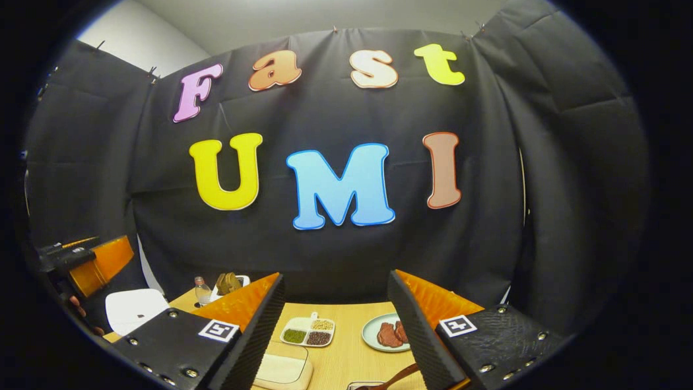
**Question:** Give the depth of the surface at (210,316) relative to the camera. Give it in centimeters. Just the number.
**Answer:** 7.2

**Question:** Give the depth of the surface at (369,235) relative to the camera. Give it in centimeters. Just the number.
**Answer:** 73.3

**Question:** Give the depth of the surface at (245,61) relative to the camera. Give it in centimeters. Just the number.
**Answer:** 70.8

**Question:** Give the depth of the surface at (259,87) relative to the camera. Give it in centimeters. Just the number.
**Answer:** 71.3

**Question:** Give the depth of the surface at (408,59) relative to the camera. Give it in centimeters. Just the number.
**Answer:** 70.9

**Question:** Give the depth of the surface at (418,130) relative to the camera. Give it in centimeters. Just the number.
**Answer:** 71.9

